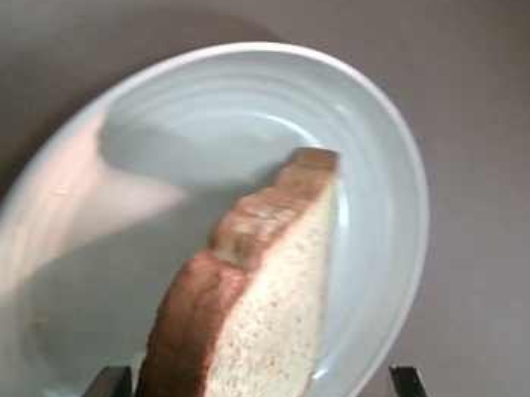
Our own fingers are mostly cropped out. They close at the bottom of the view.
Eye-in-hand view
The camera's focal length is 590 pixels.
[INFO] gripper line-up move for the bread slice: 0.005 m to the left, 0.019 m up
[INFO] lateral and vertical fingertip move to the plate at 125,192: 0.055 m to the left, 0.048 m up
